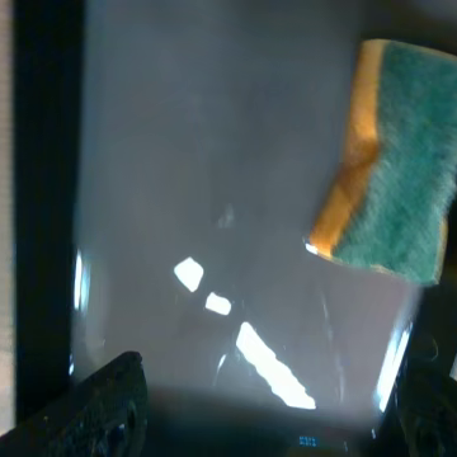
The left/right displacement of the sponge at pixel (428, 95) relative to the tool tip is fifty-nine millimetres right.
Along where the gripper points, the separation between its tips and the sponge at pixel (428, 95) is ninety millimetres.
The gripper's vertical error to the sponge at pixel (428, 95), expressed in its own frame, is fifty millimetres up.
